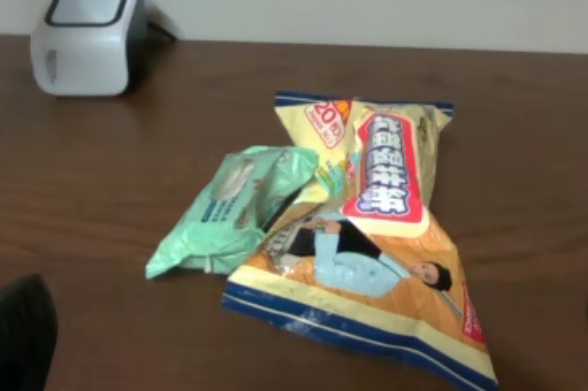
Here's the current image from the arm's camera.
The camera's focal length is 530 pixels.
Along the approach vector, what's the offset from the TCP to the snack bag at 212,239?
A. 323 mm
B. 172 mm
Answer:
B
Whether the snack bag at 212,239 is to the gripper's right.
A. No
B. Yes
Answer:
A
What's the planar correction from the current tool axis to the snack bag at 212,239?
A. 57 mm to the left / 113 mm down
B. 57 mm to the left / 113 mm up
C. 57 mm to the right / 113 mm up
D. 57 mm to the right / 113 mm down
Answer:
A
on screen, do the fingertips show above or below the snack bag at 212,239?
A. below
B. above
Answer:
A
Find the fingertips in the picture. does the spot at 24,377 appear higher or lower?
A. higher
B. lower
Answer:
B
